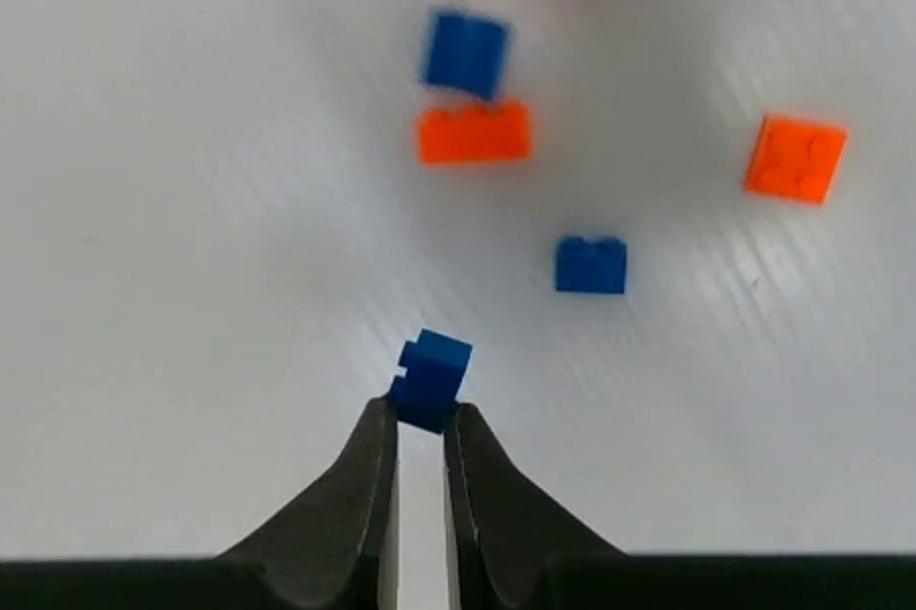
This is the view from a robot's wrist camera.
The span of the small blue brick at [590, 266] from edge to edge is 15 mm.
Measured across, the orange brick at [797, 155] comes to 16 mm.
